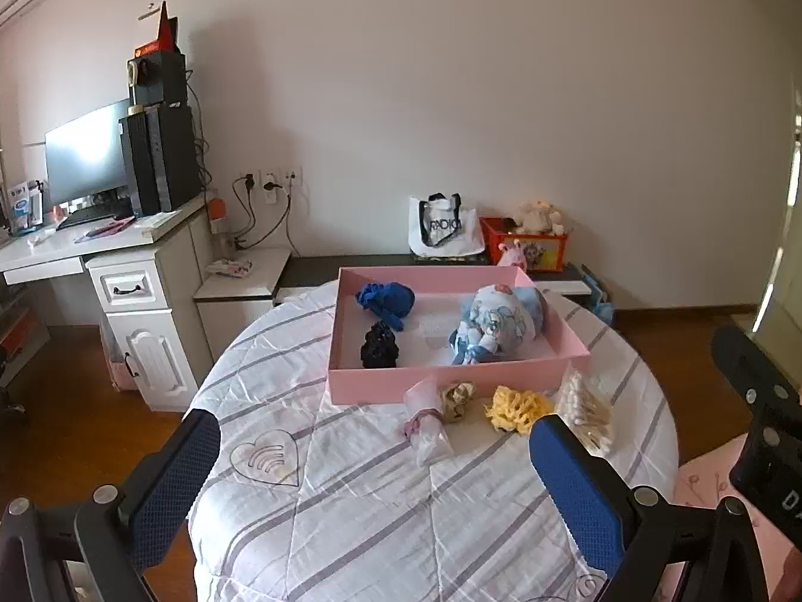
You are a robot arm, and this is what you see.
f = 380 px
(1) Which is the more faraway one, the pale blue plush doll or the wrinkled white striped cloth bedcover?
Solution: The pale blue plush doll.
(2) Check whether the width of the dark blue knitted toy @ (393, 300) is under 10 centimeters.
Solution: Yes.
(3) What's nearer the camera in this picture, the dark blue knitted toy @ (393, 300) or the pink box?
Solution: The dark blue knitted toy.
